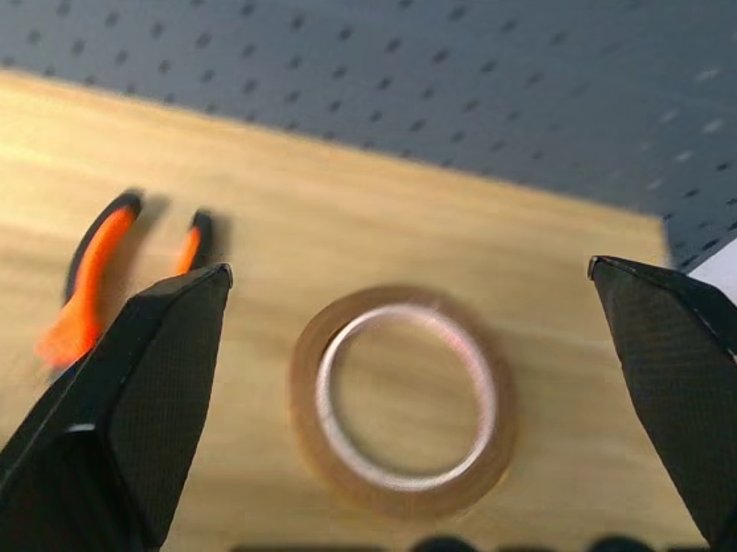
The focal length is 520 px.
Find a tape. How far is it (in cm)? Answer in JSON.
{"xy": [400, 495], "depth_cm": 22.3}
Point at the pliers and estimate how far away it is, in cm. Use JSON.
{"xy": [76, 332], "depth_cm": 21.8}
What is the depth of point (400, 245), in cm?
29.4
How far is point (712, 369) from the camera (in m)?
0.07
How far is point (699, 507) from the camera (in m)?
0.07
